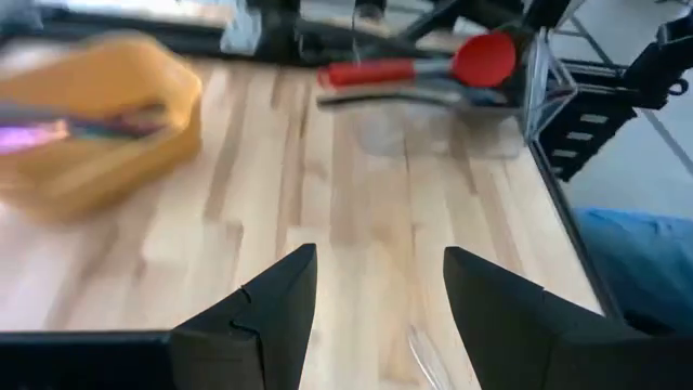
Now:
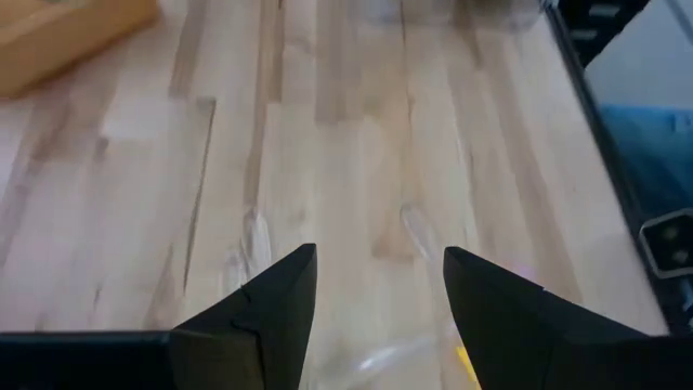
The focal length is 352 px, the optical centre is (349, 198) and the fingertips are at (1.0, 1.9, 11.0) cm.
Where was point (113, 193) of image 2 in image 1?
[146, 313]
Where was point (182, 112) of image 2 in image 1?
[214, 235]
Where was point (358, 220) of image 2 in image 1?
[368, 342]
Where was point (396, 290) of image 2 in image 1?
out of view
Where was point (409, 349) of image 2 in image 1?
out of view
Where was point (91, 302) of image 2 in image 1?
out of view
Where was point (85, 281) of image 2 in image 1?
out of view
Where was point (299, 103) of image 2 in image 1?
[316, 227]
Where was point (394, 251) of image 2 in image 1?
[400, 376]
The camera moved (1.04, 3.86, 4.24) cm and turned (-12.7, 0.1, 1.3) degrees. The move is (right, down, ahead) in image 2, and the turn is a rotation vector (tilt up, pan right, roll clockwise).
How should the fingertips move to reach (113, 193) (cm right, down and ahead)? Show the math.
Same point in image 1: (146, 313)
Lens distortion: small
With the camera's turn undone = (146, 313) rotated by (12.7, -0.1, -1.3) degrees = (156, 236)
Shift in x = 156 - 113 = 43 px
Pixels from centre = 156 - 349 = -193 px
Depth = (focal length * move right - pixels from centre * move ahead) / shift = (352 * 1.04 - (-193) * 4.24) / 43 = (366.08 - (-818.32)) / 43 = 1184.4 / 43 = 27.5 cm
Right of the camera ≈ -18.7 cm
Down from the camera ≈ -0.4 cm
From the fingertips = (right, down, depth) - fingertips = (-18.7, -0.4, 27.5) - (1.0, 1.9, 11.0) = (-19.7, -2.3, 16.5) cm
Would the fingertips close on that exact spot? no
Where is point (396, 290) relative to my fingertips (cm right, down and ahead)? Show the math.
Same point in image 1: out of view, so can't triangulate
Depth by eye ≈ 26.1 cm
Right of the camera = (x - centre x) * depth / focal length = (396 - 349) * 26.1 / 352 = 3.5 cm
Down from the camera = (y - centre y) * depth / focal length = (290 - 198) * 26.1 / 352 = 6.8 cm
From the fingertips = (right, down, depth) - fingertips = (3.5, 6.8, 26.1) - (1.0, 1.9, 11.0) = (2.5, 4.9, 15.1) cm
Would the fingertips close on that exact spot? no
